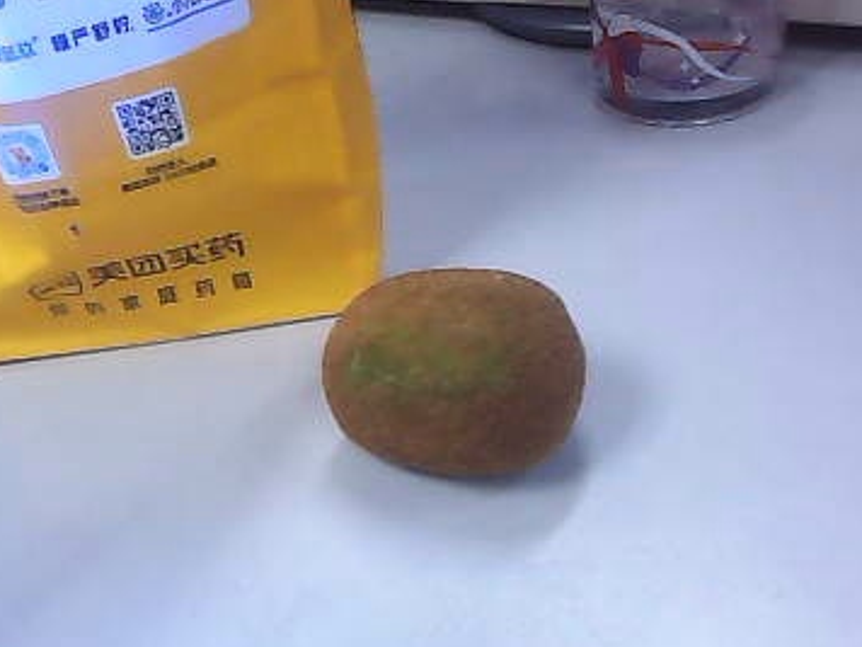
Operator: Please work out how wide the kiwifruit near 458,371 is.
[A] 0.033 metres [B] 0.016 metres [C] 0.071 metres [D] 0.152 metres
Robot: C
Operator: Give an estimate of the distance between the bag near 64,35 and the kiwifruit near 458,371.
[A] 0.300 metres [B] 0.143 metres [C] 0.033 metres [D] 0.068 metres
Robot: B
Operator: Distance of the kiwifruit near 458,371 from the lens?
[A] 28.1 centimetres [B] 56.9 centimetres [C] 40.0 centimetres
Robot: A
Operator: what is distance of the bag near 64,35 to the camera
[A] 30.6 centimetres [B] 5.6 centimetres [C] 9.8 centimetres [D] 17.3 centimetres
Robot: A
